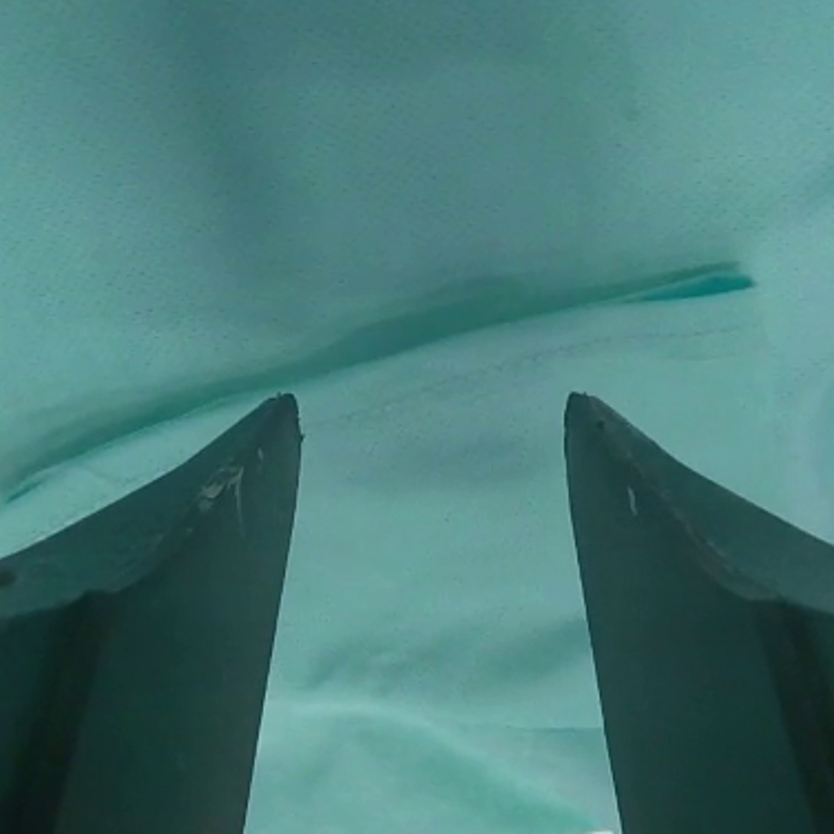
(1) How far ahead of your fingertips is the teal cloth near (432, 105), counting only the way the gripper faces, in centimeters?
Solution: Roughly 3.6 centimeters ahead of the tips.
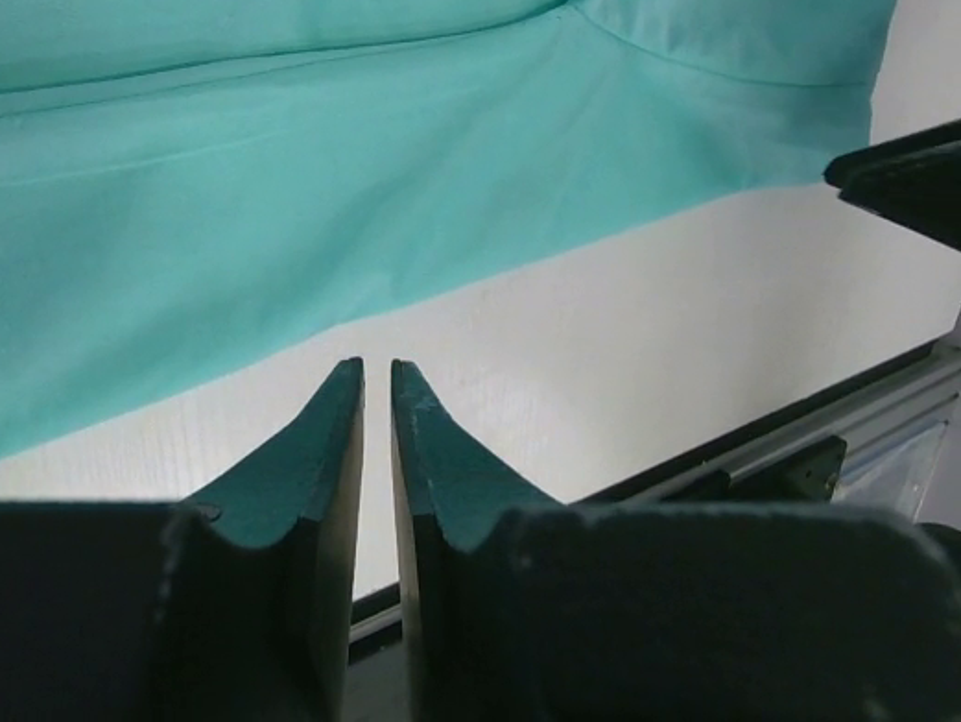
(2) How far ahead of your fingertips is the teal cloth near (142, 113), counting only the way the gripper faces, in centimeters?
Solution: Roughly 9.5 centimeters ahead of the tips.
